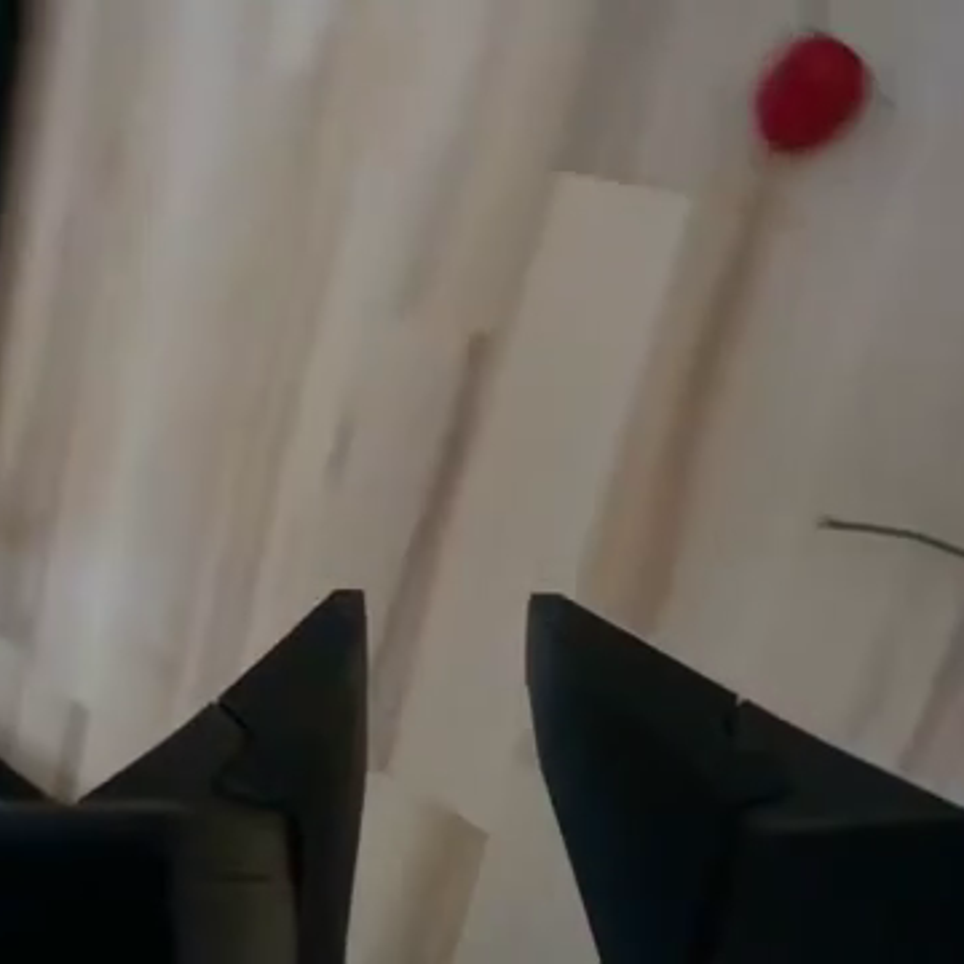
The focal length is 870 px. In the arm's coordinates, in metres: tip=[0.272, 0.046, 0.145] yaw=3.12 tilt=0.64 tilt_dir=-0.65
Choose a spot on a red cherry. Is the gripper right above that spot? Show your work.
Red cherry: pixel (810, 95)
Going straight down, the gripper lands at: (692, 563)
Offset right in the picture ≈ 0.032 m
Offset up in the picture ≈ 0.117 m
Picture right, in the arm's axes = (cos(yaw), sin(yaw)) = (cos(3.12), sin(3.12)) = (-1.000, 0.022)
Picture up, in the arm's axes = (-sin(yaw), cos(yaw)) = (-0.022, -1.000)
Move = offset right · picture right + offset up · picture up = 0.032 · (-1.000, 0.022) + 0.117 · (-0.022, -1.000) = (-0.035, -0.116) m
Target = tip + move = (0.272, 0.046) + (-0.035, -0.116) = (0.237, -0.070) m
Distance to move = √((-0.035)² + (-0.116)²) = 0.121 m
Lined up (within 0.02 m)? 0.121 ≥ 0.02, so no
